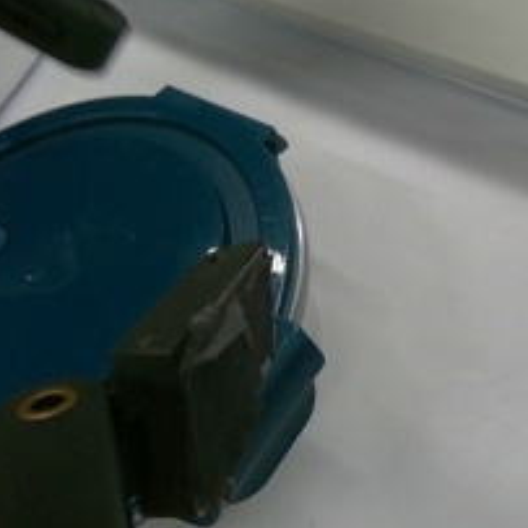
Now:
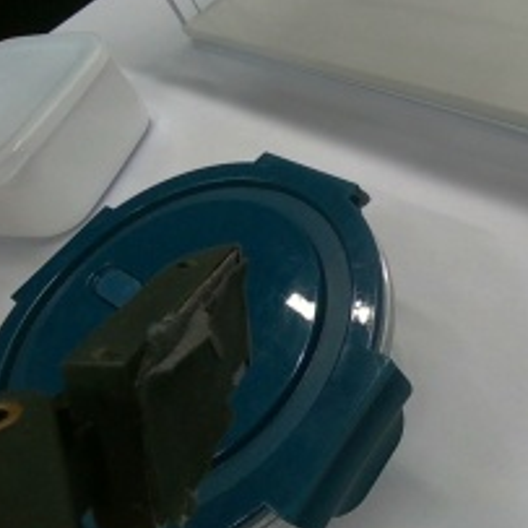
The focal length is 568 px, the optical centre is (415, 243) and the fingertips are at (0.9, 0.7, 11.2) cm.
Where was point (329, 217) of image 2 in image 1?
[237, 163]
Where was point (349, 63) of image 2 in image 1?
out of view
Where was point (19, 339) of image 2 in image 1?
out of view
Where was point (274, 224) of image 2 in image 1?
[173, 169]
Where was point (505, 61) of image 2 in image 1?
[446, 5]
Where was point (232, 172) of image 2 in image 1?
[126, 107]
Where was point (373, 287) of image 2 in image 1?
[284, 244]
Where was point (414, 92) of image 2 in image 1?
[342, 32]
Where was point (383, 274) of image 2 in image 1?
[297, 230]
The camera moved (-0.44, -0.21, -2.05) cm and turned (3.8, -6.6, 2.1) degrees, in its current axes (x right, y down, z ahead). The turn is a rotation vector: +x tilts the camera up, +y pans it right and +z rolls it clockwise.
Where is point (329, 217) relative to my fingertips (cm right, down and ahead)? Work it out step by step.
Same point in image 1: (237, 163)
Lens distortion: small
With the camera's turn undone = (237, 163) rotated by (-3.8, 6.6, -2.1) degrees = (306, 208)
Disparity in x = 306 - 329 = -23 px
Pixels from centre = 306 - 415 = -109 px
Depth = (focal length × move right - pixels from centre × move ahead) / disparity = (568 × (-0.44) - (-109) × (-2.05)) / (-23) = (-249.92 - 223.45) / (-23) = -473.37 / (-23) = 20.6 cm
Right of the camera = (x - centre x) × depth / focal length = (329 - 415) × 20.6 / 568 = -3.1 cm
Down from the camera = (y - centre y) × depth / focal length = (217 - 243) × 20.6 / 568 = -0.9 cm
From the fingertips = (right, down, depth) - fingertips = (-3.1, -0.9, 20.6) - (0.9, 0.7, 11.2) = (-4.0, -1.6, 9.4) cm
Between the fingers? no
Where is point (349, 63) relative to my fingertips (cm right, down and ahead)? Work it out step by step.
Same point in image 1: out of view, so can't triangulate
Estimated depth ≈ 34.7 cm
Right of the camera = (x - centre x) × depth / focal length = (349 - 415) × 34.7 / 568 = -4.0 cm
Down from the camera = (y - centre y) × depth / focal length = (63 - 243) × 34.7 / 568 = -11.0 cm
From the fingertips = (right, down, depth) - fingertips = (-4.0, -11.0, 34.7) - (0.9, 0.7, 11.2) = (-4.9, -11.7, 23.5) cm
Between the fingers? no
